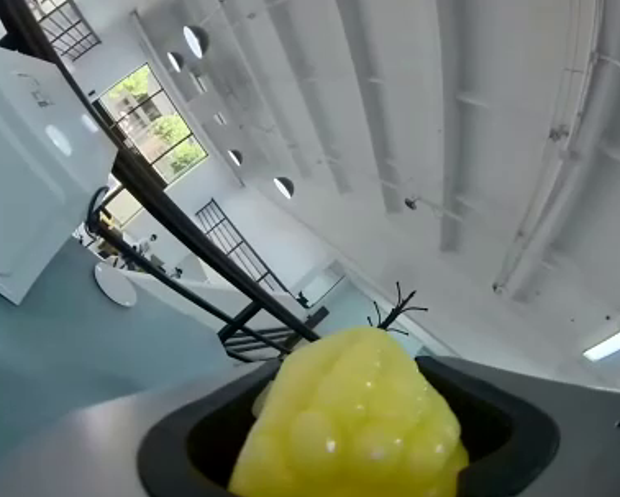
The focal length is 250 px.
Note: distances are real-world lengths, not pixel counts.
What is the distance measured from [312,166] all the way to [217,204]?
3430mm

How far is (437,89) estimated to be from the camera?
210.1cm

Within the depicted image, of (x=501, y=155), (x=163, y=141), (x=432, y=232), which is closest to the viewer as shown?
(x=501, y=155)

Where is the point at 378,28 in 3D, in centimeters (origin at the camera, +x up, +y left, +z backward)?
(271.6, -74.7, -234.5)

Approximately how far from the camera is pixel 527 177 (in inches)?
80.53

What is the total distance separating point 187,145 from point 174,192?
58.51 inches

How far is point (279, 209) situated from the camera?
23.117ft

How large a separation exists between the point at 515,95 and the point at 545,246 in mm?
1723

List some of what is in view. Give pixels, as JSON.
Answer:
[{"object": "cob", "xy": [350, 463]}]

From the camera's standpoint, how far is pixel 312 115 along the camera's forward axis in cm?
454.3

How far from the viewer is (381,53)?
2.592 metres

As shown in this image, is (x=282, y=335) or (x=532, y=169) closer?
(x=532, y=169)

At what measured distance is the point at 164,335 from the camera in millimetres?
708

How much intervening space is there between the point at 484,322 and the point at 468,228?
1786 mm

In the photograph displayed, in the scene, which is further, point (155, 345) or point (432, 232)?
point (432, 232)

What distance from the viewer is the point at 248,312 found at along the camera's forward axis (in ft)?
4.327

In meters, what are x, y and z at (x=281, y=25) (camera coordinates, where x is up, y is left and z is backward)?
(3.670, 0.598, -3.275)

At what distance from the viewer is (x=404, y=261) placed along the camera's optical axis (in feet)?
15.815
